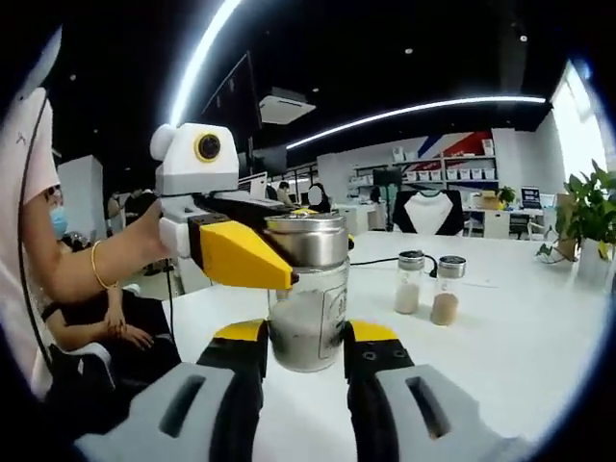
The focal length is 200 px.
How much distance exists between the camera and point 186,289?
190.6 centimetres

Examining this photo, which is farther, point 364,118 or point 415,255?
point 364,118

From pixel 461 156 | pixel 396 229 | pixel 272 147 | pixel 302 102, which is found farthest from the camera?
pixel 461 156

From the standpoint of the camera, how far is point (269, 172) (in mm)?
2019

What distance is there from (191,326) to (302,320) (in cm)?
40.5

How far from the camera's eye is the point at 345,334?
100 millimetres

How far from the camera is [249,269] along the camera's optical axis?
8.6 centimetres

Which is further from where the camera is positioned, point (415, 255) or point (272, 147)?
point (272, 147)

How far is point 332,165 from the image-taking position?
19.657 feet

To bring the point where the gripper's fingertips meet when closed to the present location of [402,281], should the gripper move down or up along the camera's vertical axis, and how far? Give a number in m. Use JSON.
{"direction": "down", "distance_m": 0.042}

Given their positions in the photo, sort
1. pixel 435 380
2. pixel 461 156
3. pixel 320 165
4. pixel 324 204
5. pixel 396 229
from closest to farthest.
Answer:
pixel 435 380
pixel 396 229
pixel 324 204
pixel 461 156
pixel 320 165

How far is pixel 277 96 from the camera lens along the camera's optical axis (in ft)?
8.103

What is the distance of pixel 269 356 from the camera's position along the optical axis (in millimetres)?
281

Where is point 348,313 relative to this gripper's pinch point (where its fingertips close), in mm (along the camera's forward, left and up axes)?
(267, -81, -118)

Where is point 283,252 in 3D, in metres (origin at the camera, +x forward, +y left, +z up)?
(0.086, 0.009, -0.009)

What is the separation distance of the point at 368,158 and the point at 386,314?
5.761 meters

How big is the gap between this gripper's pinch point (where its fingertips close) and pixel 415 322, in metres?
0.298

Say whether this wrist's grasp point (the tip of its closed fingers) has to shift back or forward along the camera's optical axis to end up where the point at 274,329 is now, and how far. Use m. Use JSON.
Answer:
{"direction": "back", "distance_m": 0.034}

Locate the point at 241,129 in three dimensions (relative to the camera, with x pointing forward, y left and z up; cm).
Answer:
(66.6, 23.8, 37.8)

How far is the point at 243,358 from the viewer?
0.225 feet

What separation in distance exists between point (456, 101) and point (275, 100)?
3035 millimetres

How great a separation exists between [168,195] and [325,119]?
4620 mm

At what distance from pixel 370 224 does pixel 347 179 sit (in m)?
2.388

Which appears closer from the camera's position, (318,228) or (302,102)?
(318,228)

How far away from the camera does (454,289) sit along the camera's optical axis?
27.0 cm

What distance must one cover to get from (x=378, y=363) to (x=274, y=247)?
2.62 inches

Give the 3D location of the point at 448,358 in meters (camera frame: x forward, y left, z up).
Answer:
(0.202, -0.215, -0.192)
